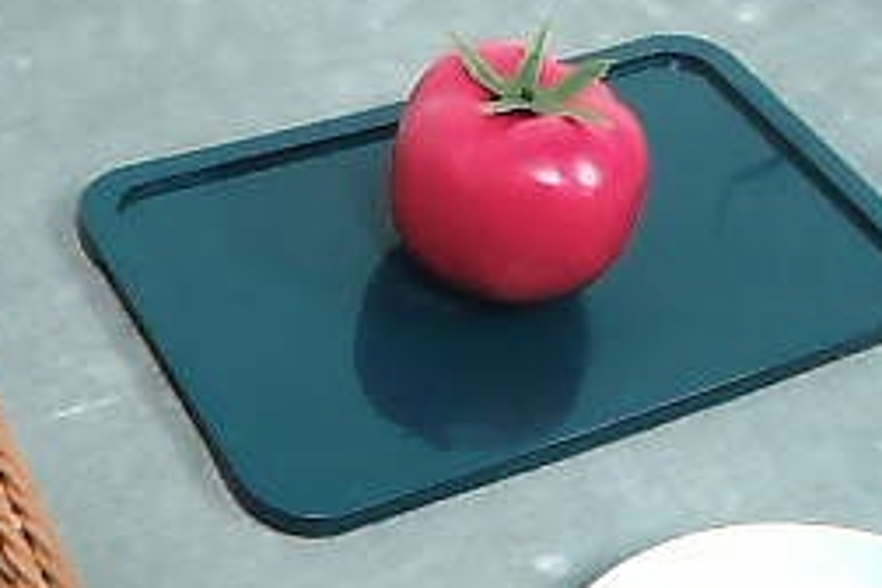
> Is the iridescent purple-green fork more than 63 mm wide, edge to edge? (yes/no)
not visible
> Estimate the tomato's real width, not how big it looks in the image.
around 82 mm
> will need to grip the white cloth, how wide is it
not in this picture
